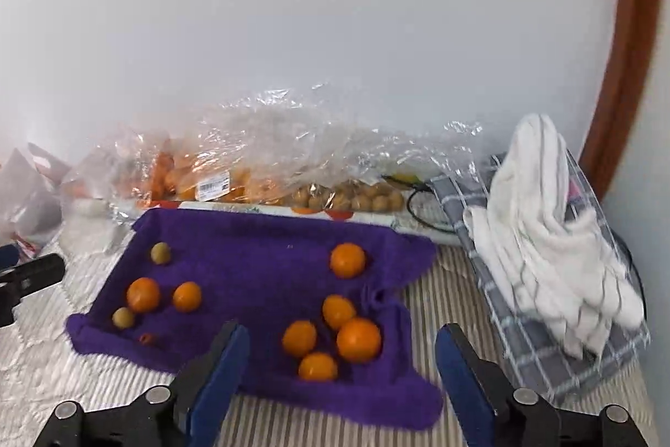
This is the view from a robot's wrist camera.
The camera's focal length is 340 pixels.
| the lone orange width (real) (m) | 0.042 |
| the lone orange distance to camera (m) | 0.377 |
